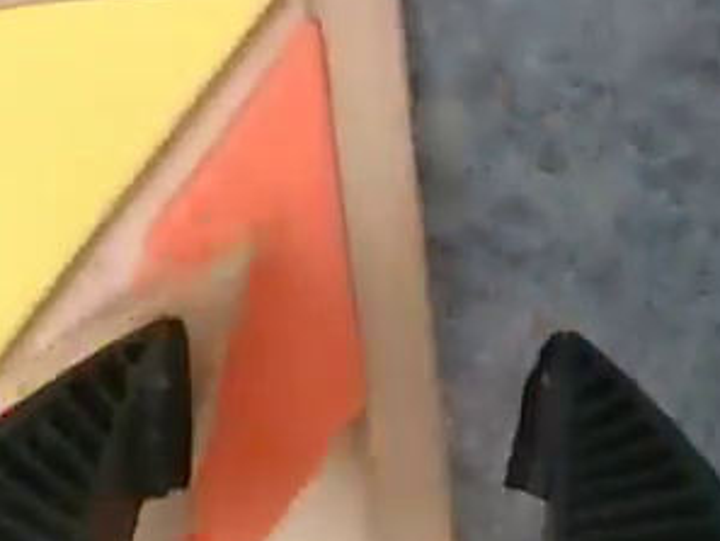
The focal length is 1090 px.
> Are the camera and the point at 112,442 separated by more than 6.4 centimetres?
Yes.
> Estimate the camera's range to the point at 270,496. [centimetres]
It's roughly 14.3 centimetres from the lens.
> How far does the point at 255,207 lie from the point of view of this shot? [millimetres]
Roughly 135 millimetres.
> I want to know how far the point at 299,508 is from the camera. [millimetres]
It's roughly 149 millimetres from the lens.
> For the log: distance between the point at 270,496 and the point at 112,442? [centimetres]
4.1 centimetres
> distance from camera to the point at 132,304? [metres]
Roughly 0.134 metres.
